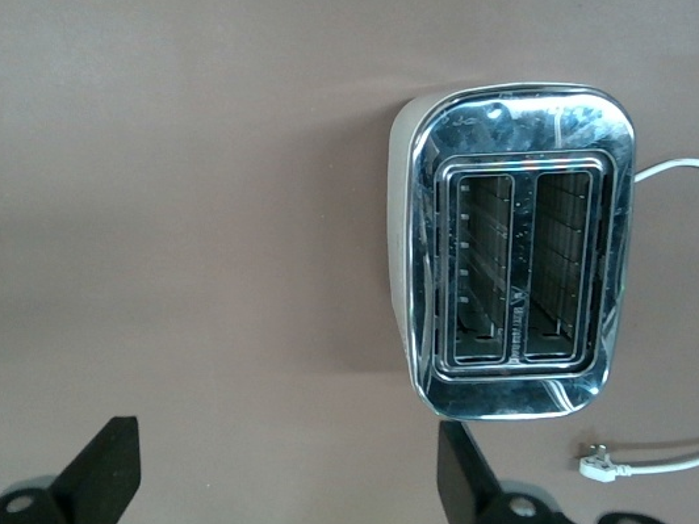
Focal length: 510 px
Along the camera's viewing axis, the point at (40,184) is 512 mm out.
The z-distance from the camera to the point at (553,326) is 413 mm.
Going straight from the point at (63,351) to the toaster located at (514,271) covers 500 mm.
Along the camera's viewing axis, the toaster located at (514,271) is 364 mm out.
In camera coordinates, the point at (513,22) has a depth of 476 mm.
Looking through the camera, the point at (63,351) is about 571 mm away.
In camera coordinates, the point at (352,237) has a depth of 537 mm.
